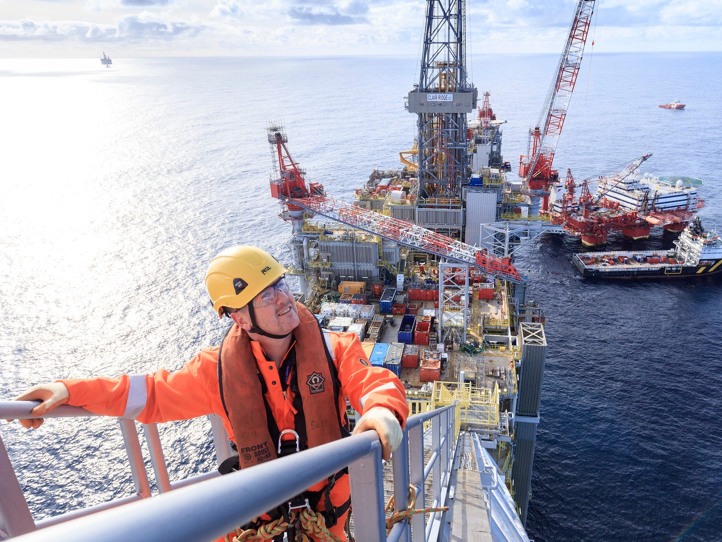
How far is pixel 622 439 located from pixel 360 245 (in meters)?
28.6

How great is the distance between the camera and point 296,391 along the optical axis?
6.82 meters

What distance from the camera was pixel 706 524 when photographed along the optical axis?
34.3 meters

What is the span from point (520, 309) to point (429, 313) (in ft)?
37.8

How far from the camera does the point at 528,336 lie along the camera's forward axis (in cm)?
3549

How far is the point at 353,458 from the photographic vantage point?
3.82 meters

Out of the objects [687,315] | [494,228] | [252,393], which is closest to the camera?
[252,393]

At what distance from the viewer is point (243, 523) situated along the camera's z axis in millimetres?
2349

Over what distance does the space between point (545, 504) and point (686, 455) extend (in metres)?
13.3

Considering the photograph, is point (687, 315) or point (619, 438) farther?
point (687, 315)

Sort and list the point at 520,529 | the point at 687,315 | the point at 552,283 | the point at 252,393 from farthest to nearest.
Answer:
the point at 552,283
the point at 687,315
the point at 520,529
the point at 252,393

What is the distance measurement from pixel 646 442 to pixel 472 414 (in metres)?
23.2

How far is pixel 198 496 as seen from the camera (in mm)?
2345

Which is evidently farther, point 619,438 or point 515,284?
point 515,284

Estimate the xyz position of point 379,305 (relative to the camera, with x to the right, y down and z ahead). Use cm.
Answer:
(177, 298, 4411)

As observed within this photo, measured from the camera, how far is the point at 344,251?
151 feet

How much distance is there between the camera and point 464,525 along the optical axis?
494 inches

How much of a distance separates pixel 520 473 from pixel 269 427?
110 feet

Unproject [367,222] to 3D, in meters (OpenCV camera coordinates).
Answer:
(0.76, -4.34, 44.90)

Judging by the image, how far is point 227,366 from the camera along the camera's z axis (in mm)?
6800

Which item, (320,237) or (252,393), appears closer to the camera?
(252,393)

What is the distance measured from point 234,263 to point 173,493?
458 cm

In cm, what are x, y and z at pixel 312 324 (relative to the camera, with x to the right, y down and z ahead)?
(-62, 71, 690)
